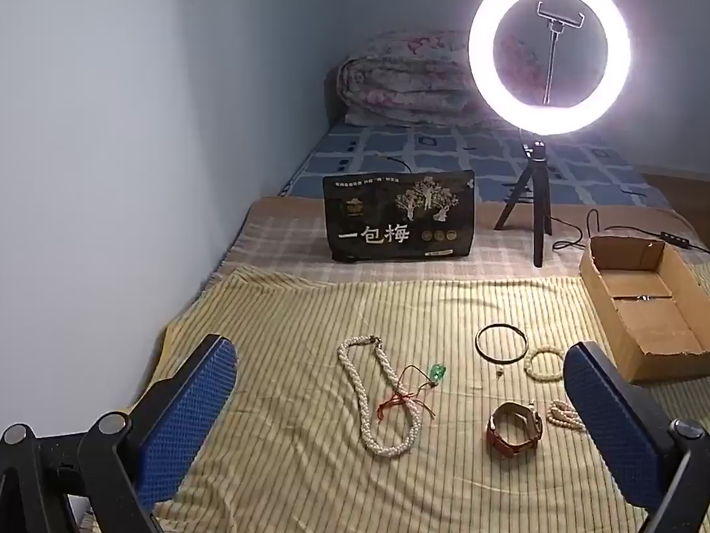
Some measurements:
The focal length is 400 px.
<question>Before I pick it up, is the black bag at x=378, y=215 wider than 4 inches?
A) No B) Yes</question>
<answer>B</answer>
<question>What's your best estimate of how long the black bag at x=378, y=215 is?
A) 20.2 inches B) 9.4 inches C) 43.6 inches D) 4.3 inches</question>
<answer>B</answer>
<question>checking depth order, the striped yellow sheet at x=282, y=488 or the brown-strapped watch at x=511, y=410 nearer the camera?
A) the striped yellow sheet B) the brown-strapped watch</question>
<answer>A</answer>
